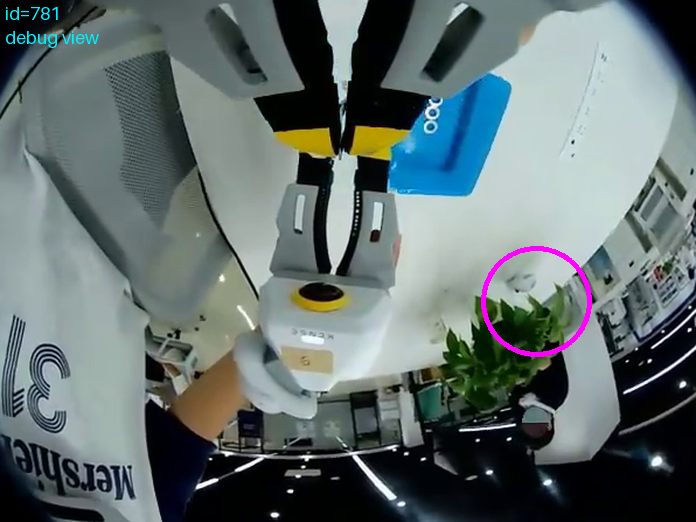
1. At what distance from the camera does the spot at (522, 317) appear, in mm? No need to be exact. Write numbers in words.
Four hundred thirty-nine millimetres.
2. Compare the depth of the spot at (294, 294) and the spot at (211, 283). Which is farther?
The spot at (211, 283).
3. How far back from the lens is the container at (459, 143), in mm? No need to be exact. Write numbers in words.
Two hundred seventy-six millimetres.
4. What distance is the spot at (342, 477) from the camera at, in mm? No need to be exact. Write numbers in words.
Three thousand eight hundred nineteen millimetres.
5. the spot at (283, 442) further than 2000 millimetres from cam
Yes.
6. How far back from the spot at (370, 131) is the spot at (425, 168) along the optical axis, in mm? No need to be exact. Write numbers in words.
Two hundred twenty-one millimetres.
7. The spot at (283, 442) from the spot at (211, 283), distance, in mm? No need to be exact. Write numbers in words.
Six thousand five hundred sixty-five millimetres.
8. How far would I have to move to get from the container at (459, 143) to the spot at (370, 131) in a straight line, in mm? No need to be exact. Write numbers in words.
Two hundred fifty-seven millimetres.
